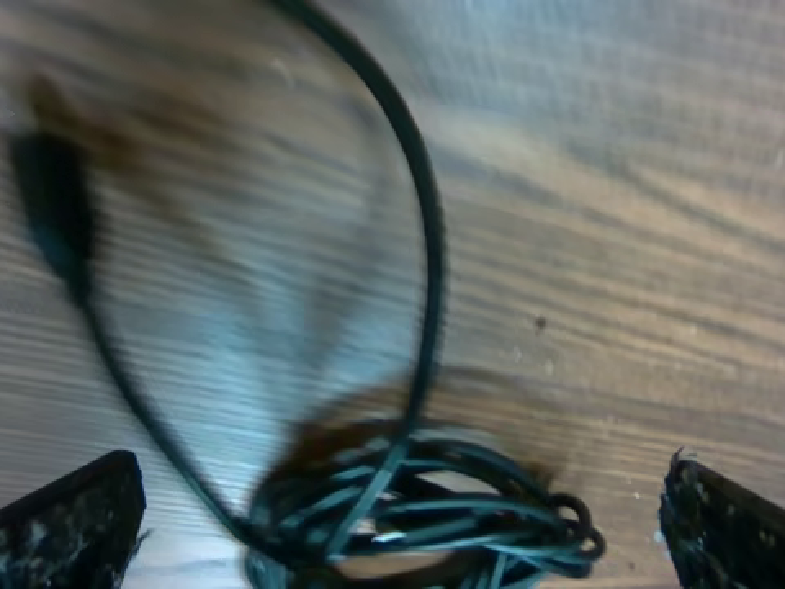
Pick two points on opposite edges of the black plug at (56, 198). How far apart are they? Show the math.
Actual size ≈ 5.4 cm
Edge pixels: (31, 89), (80, 304)
Size in the image = √((80 - 31)² + (304 - 89)²) = 221 px
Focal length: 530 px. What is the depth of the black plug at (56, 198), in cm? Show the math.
Depth = focal length · actual size / size in the image = 530 · 5.4 / 221 = 13.0 cm
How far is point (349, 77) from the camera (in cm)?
12.5
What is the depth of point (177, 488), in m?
0.176
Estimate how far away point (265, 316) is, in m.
0.151
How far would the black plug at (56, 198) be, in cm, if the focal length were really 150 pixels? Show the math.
Depth = focal length · actual size / size in the image = 150 · 5.4 / 221 = 3.7 cm
